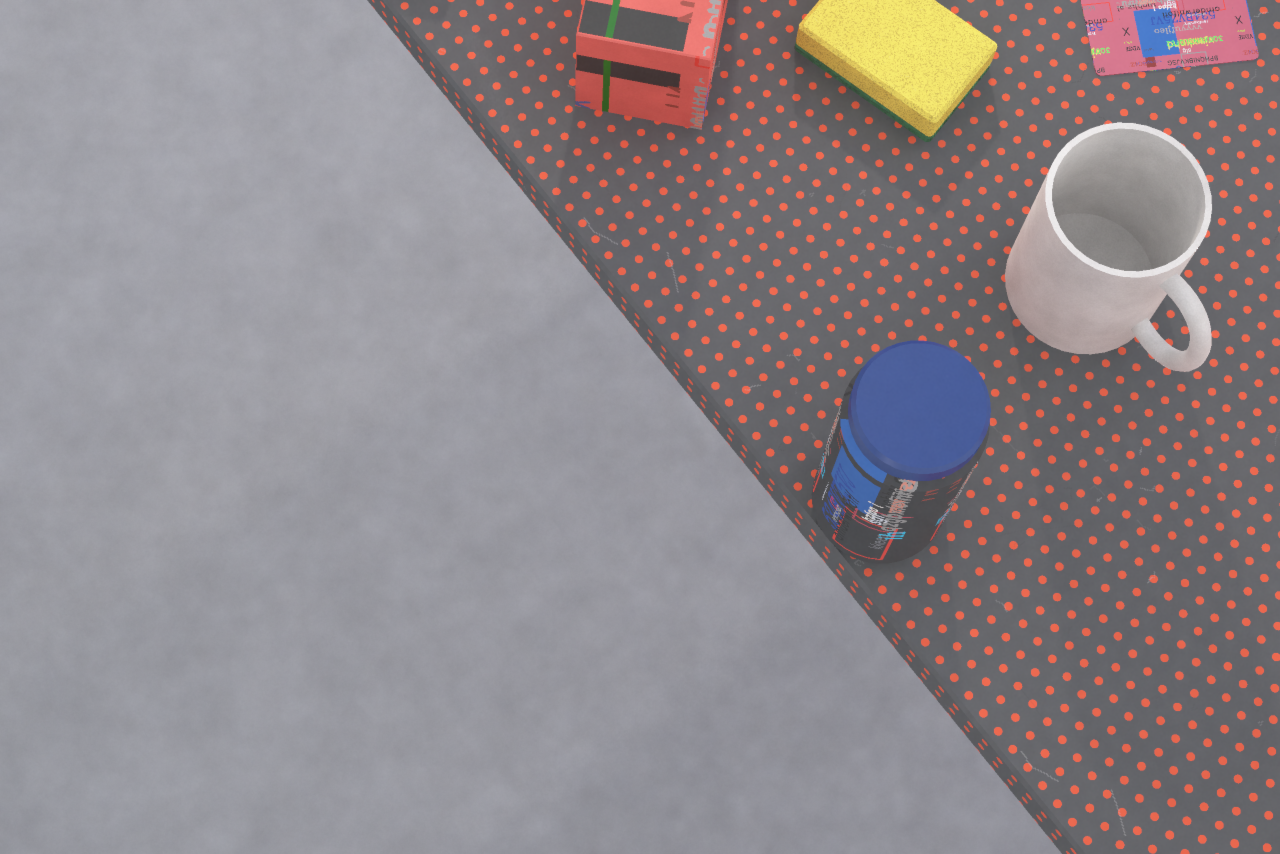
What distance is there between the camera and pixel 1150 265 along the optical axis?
47.52 inches

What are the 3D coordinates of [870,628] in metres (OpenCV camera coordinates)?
(0.201, 0.176, 2.115)

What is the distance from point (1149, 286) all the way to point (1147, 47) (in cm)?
19.1

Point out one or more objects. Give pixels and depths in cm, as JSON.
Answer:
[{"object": "mug", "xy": [1120, 225], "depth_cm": 121.3}]

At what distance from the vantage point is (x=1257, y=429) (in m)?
1.187

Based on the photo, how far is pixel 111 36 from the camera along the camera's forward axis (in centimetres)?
226.4

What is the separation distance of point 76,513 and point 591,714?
0.486m

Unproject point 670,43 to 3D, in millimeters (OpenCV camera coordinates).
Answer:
(14, -182, 1151)

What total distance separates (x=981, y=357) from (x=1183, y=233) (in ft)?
0.380

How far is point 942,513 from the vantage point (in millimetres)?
1094

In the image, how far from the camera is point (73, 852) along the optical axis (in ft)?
6.681

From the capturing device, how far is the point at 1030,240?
1143 millimetres

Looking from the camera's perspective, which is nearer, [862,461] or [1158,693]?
[862,461]

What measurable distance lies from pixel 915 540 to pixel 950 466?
0.356ft

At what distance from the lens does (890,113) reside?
4.024 feet

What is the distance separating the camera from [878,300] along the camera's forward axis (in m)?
1.201

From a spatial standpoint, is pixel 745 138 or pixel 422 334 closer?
pixel 745 138

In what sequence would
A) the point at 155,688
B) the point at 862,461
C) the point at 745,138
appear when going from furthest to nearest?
1. the point at 155,688
2. the point at 745,138
3. the point at 862,461
